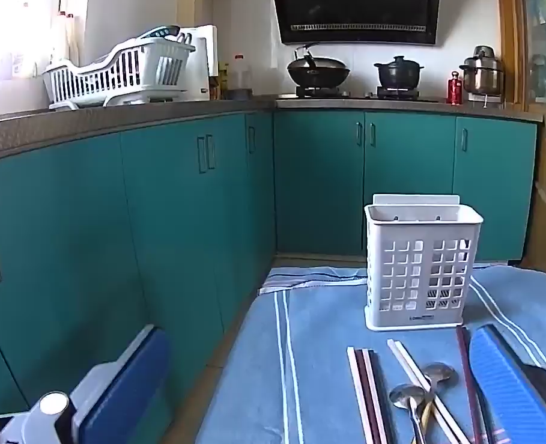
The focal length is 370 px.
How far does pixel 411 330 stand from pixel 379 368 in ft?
0.309

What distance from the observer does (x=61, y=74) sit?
2.960 feet

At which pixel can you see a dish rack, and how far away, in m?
(121, 72), 0.856 m

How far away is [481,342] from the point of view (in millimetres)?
101

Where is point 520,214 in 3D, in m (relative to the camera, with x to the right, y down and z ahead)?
(1.215, -0.039, 1.530)

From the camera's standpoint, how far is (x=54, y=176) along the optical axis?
49.8 centimetres

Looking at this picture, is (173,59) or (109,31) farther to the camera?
(109,31)

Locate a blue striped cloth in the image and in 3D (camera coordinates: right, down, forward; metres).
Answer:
[259,441], at (-0.018, 0.209, 0.308)

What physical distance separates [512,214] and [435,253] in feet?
4.864

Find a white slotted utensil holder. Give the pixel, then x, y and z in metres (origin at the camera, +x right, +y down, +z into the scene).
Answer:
(420, 264), at (0.182, 0.054, 0.432)

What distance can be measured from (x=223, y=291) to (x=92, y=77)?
783mm

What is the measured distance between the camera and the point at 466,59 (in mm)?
1740

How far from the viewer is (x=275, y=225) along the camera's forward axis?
5.949 feet

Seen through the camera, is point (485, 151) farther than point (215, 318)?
Yes

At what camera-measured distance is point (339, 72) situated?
5.731 feet

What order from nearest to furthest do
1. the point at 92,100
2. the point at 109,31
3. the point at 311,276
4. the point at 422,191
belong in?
the point at 311,276 → the point at 92,100 → the point at 109,31 → the point at 422,191

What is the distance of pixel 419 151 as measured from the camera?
1.575m

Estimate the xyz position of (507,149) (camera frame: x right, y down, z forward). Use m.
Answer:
(1.094, -0.345, 1.460)

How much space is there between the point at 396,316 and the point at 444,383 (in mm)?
124

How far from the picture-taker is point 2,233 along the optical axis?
1.323 ft
